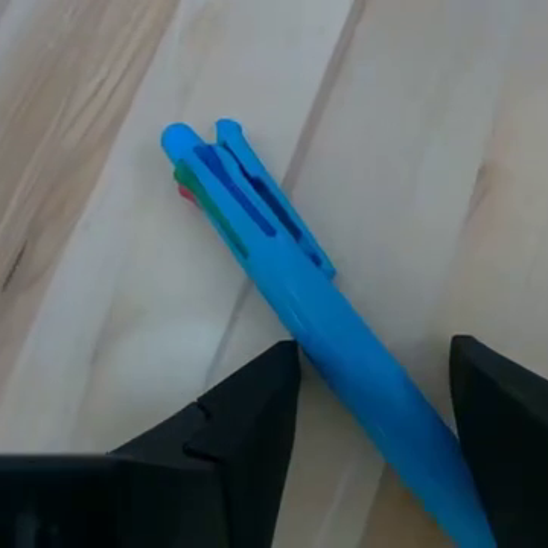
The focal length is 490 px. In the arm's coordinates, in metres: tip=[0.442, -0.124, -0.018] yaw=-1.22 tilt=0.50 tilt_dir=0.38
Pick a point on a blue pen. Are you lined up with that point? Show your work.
Blue pen: pixel (299, 289)
Where the gripper would land: (376, 364)
Offset right in the image ≈ -0.015 m
Offset up in the image ≈ 0.014 m
Image right, in the arm's axes = (cos(yaw), sin(yaw)) = (cos(-1.22), sin(-1.22)) = (0.344, -0.939)
Image up, in the arm's axes = (-sin(yaw), cos(yaw)) = (0.939, 0.344)
Move = offset right × image right + offset up × image up = -0.015 × (0.344, -0.939) + 0.014 × (0.939, 0.344) = (0.008, 0.019) m
Target = tip + move = (0.442, -0.124) + (0.008, 0.019) = (0.450, -0.105) m
Length of the move = √(0.008² + 0.019²) = 0.021 m
Lined up (within 0.02 m)? 0.021 ≥ 0.02, so no
